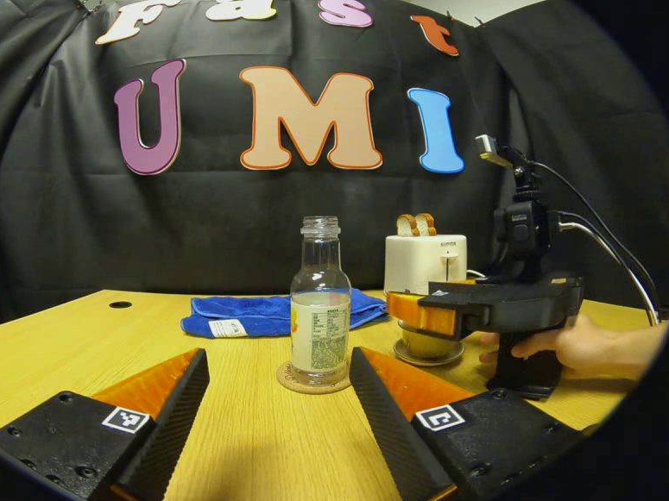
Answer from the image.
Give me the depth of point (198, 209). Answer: 57.8 centimetres.
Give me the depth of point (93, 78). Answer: 42.1 centimetres.
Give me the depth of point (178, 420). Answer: 7.7 centimetres.
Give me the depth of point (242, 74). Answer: 52.9 centimetres.
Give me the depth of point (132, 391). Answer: 7.8 centimetres.
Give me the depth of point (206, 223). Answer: 59.3 centimetres.
